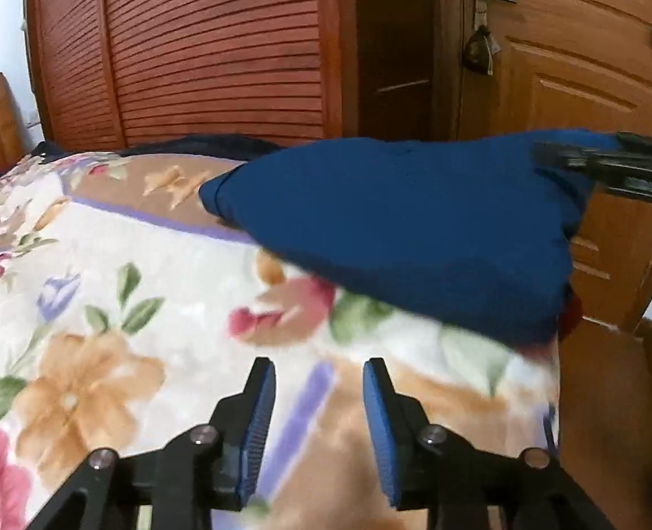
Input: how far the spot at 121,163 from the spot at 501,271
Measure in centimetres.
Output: The distance separating the spot at 121,163 and the spot at 501,271 is roughly 62.8 centimetres.
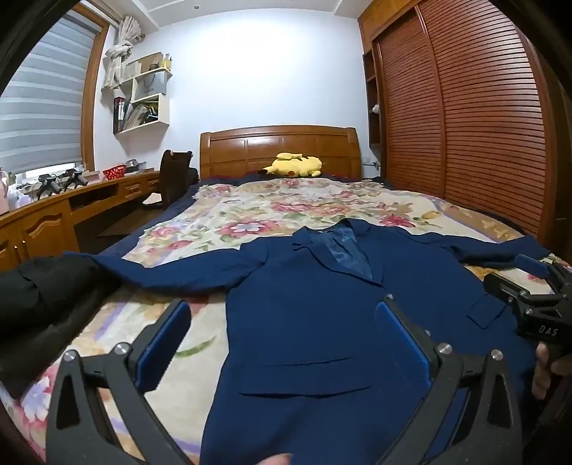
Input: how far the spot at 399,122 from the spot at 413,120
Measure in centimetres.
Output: The distance separating the spot at 399,122 and the spot at 413,120 is roughly 18.0 centimetres.
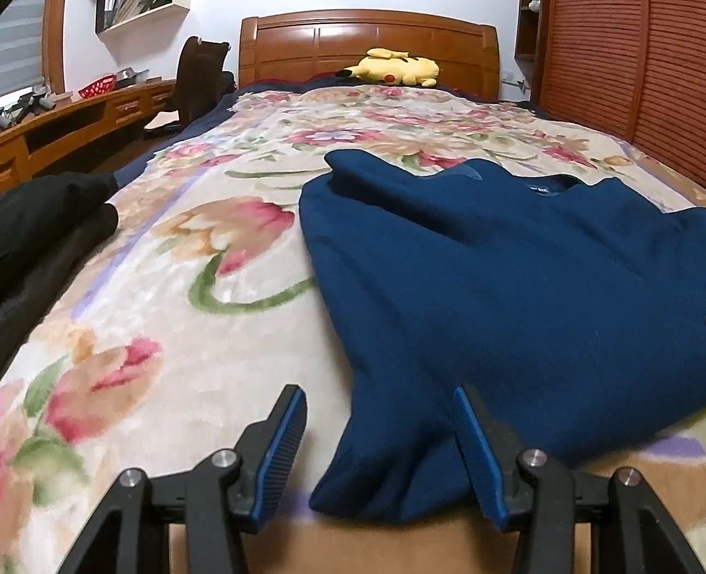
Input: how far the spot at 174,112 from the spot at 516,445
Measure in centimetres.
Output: The distance separating the spot at 174,112 and the spot at 516,445 is roughly 177.6 centimetres.
